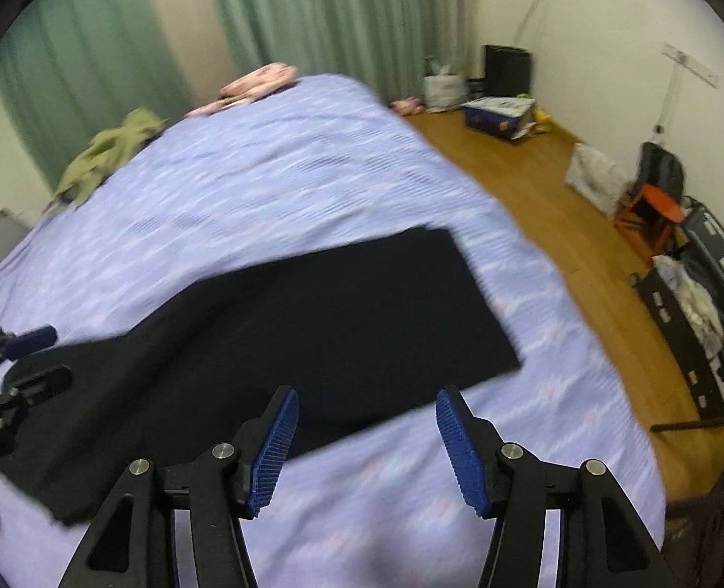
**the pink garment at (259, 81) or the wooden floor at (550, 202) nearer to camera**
The pink garment.

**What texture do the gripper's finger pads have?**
Ridged

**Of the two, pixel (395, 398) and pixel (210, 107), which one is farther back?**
Pixel (210, 107).

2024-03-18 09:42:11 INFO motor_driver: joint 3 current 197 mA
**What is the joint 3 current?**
197 mA

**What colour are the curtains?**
Green

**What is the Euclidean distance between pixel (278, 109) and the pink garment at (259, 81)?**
12.0 inches.

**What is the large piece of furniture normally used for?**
Sleeping

